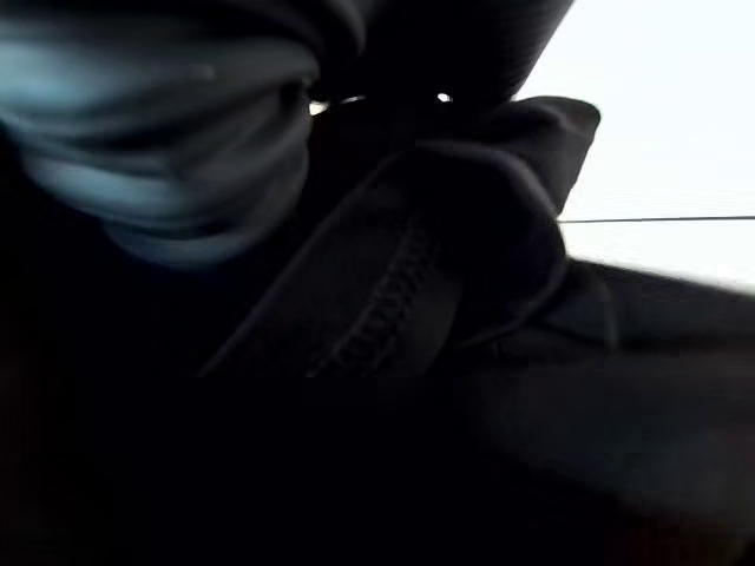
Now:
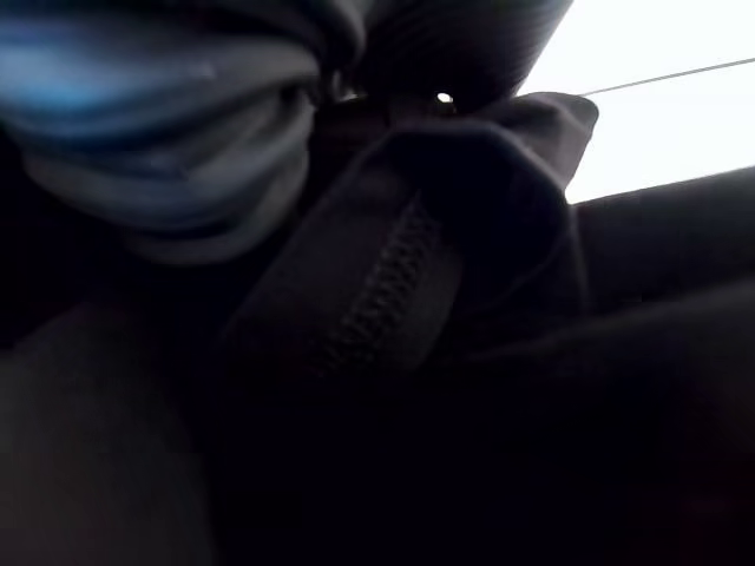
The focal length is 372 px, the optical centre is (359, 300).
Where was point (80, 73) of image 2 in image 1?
moved
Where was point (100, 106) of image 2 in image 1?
moved
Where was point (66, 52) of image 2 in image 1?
moved
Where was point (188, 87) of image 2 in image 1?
moved
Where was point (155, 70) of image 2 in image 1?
moved
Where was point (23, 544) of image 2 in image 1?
out of view
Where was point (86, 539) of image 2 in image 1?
out of view
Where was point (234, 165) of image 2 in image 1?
moved
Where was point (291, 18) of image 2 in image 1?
on the gripper
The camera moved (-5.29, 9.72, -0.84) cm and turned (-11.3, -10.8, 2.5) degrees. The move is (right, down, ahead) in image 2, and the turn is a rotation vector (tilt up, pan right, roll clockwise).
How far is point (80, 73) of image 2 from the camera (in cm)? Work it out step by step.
Match in image 1: it moved, so can't triangulate
Depth ~ 7.1 cm
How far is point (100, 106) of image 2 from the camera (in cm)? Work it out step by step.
Match in image 1: it moved, so can't triangulate
Depth ~ 7.3 cm
